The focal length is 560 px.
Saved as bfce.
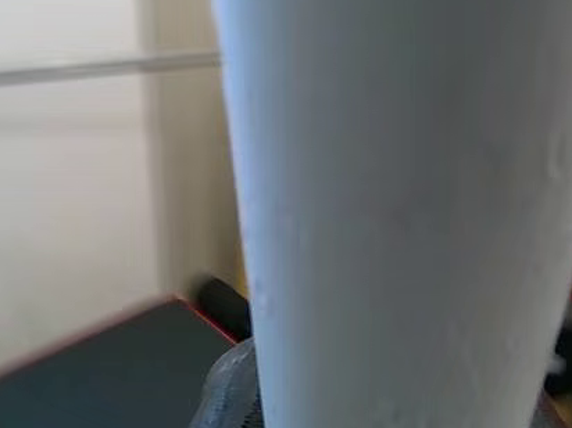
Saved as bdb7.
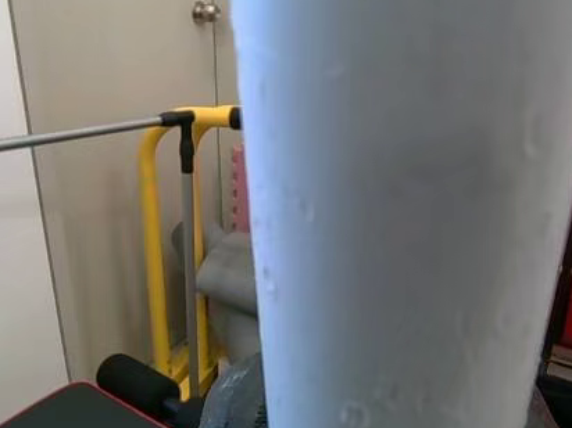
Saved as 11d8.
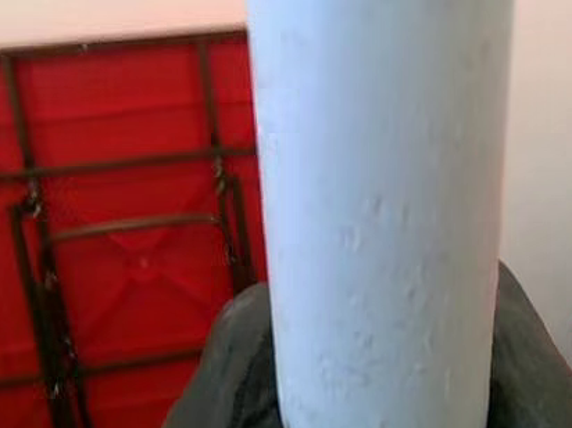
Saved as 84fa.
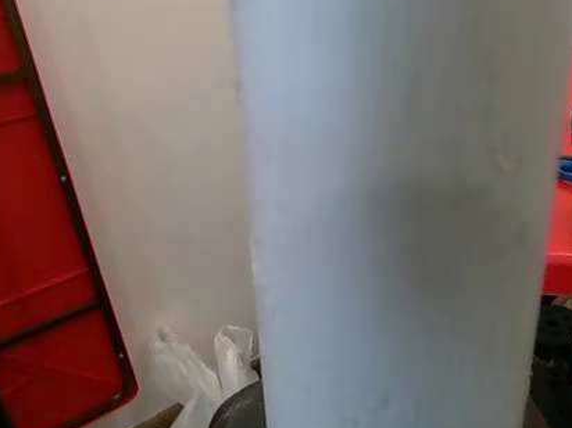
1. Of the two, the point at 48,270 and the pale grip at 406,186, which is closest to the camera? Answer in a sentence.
The pale grip at 406,186 is closest.
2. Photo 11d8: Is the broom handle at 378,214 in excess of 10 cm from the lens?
No.
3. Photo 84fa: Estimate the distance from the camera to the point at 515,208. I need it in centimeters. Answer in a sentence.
The camera is 4.8 cm from the point at 515,208.
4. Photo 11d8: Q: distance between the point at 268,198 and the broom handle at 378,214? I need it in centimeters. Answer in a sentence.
They're about 1.3 cm apart.
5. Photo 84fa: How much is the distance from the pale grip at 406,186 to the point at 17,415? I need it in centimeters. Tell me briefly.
roughly 105.2 cm
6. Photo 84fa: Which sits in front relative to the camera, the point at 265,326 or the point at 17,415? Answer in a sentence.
It's the point at 265,326.
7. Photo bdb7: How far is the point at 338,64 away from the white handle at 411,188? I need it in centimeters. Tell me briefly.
~1.1 cm
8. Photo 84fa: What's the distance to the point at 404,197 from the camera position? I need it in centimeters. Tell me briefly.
Somewhere near 4.7 cm.
